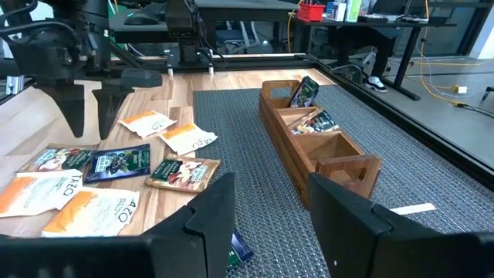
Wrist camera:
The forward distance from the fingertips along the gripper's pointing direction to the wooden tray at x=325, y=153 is 21.7 cm.
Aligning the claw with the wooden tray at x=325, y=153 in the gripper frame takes 9.1 cm to the right and 8.1 cm down.
